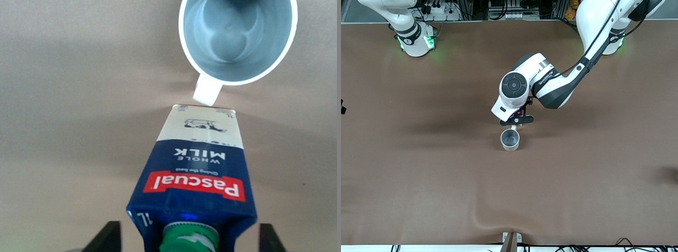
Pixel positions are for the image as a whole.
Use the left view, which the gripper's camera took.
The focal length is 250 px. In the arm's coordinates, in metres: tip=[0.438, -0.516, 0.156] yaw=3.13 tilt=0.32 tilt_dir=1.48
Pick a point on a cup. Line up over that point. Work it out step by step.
Cup: at (237, 33)
Going straight down, the gripper lands at: (190, 238)
Error right in the picture ≈ 0.043 m
Error up in the picture ≈ 0.126 m
Picture right, in the arm's axes = (cos(yaw), sin(yaw)) = (cos(3.13), sin(3.13)) = (-1.000, 0.012)
Picture up, in the arm's axes = (-sin(yaw), cos(yaw)) = (-0.012, -1.000)
Move = error right · picture right + error up · picture up = 0.043 · (-1.000, 0.012) + 0.126 · (-0.012, -1.000) = (-0.045, -0.125) m
Target = tip + move = (0.438, -0.516) + (-0.045, -0.125) = (0.393, -0.641) m
Length of the move = √((-0.045)² + (-0.125)²) = 0.133 m
Lined up before moving (within 0.02 m)? 0.133 ≥ 0.02, so no
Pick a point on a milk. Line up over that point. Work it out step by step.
Milk: at (197, 180)
Going straight down, the gripper lands at: (190, 238)
Error right in the picture ≈ 0.007 m
Error up in the picture ≈ 0.047 m
Picture right, in the arm's axes = (cos(yaw), sin(yaw)) = (cos(3.13), sin(3.13)) = (-1.000, 0.012)
Picture up, in the arm's axes = (-sin(yaw), cos(yaw)) = (-0.012, -1.000)
Move = error right · picture right + error up · picture up = 0.007 · (-1.000, 0.012) + 0.047 · (-0.012, -1.000) = (-0.008, -0.047) m
Target = tip + move = (0.438, -0.516) + (-0.008, -0.047) = (0.430, -0.563) m
Length of the move = √((-0.008)² + (-0.047)²) = 0.048 m
Lined up before moving (within 0.02 m)? 0.048 ≥ 0.02, so no
